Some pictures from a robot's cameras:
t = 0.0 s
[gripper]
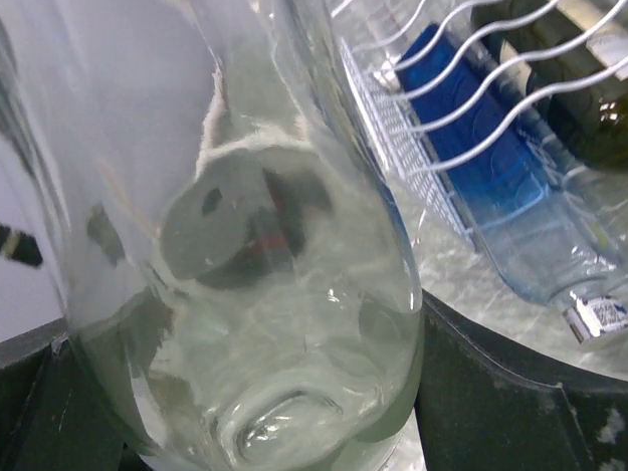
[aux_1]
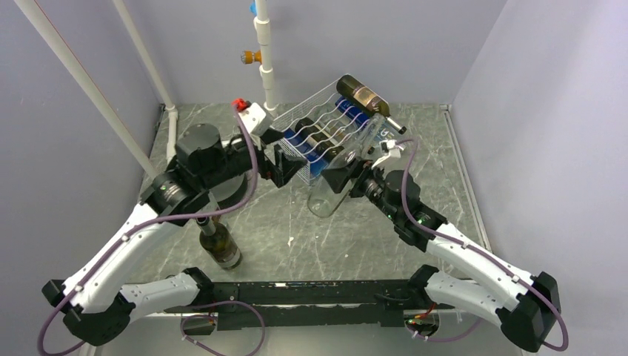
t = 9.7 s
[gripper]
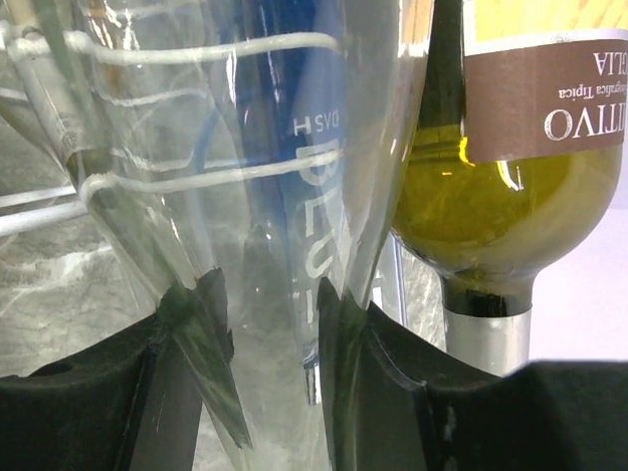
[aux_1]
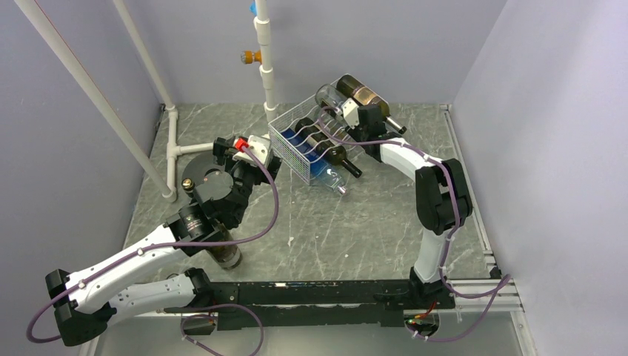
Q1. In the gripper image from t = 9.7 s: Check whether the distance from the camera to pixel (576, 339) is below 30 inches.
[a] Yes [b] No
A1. [a] Yes

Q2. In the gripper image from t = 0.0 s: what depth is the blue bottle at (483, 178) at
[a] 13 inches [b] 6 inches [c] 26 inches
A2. [a] 13 inches

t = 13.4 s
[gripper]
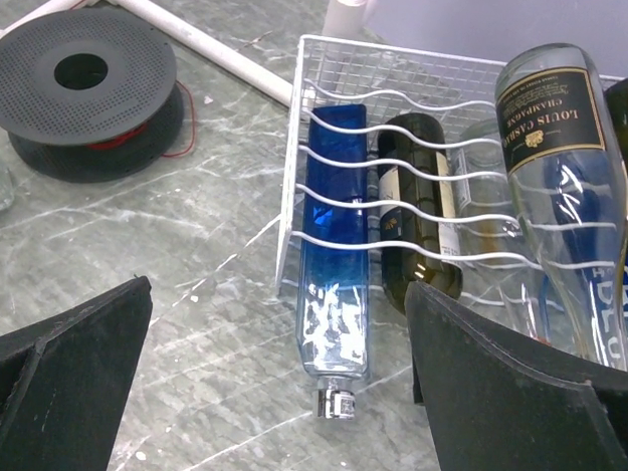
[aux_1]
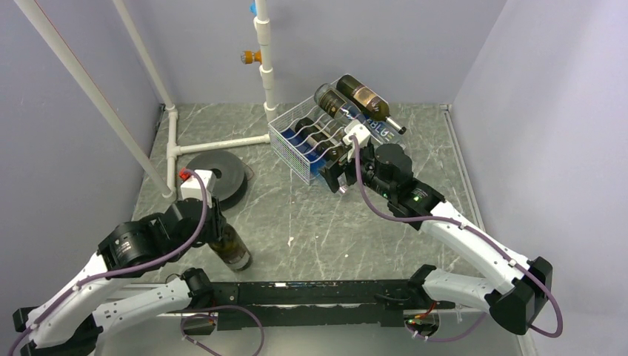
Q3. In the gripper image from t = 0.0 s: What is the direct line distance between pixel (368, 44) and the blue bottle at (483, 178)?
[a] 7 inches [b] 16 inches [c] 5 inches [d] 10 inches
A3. [a] 7 inches

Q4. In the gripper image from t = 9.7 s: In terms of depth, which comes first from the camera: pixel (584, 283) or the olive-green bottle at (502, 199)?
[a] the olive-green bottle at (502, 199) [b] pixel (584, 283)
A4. [a] the olive-green bottle at (502, 199)

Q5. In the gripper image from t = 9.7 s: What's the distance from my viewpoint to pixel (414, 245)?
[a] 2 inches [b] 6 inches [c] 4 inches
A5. [b] 6 inches

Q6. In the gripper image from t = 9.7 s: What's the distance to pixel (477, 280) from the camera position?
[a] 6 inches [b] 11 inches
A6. [a] 6 inches

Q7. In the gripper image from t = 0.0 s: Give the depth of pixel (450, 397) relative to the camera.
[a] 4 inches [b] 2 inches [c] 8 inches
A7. [a] 4 inches

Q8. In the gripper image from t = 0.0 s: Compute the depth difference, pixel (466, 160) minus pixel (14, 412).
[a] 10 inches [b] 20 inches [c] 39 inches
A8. [a] 10 inches

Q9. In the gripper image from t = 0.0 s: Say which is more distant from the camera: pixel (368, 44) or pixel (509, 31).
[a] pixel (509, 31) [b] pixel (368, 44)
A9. [b] pixel (368, 44)

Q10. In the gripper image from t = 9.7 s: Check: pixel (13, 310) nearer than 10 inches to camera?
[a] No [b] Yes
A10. [b] Yes

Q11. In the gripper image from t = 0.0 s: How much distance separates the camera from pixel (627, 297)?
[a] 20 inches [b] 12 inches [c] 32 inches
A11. [b] 12 inches

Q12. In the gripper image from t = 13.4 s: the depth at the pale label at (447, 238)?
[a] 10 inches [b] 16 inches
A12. [b] 16 inches

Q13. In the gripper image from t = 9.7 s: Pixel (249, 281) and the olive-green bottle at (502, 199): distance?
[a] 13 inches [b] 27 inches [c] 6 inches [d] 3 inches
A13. [d] 3 inches

